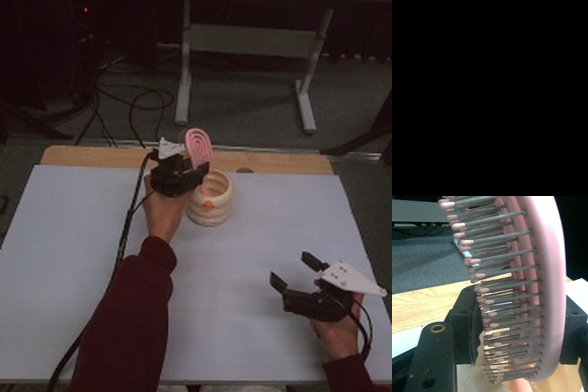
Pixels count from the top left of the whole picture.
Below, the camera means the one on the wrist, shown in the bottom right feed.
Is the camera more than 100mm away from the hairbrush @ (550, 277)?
No.
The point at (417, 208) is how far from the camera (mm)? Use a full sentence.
From the lens, the point at (417, 208) is about 1357mm away.
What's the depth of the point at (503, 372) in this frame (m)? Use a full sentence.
In camera coordinates, the point at (503, 372) has a depth of 0.089m.
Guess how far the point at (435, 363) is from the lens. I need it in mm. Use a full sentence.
The point at (435, 363) has a depth from the camera of 55mm.
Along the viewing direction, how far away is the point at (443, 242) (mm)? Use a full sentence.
From where the picture was taken, the point at (443, 242) is about 1750mm away.
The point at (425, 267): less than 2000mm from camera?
Yes.
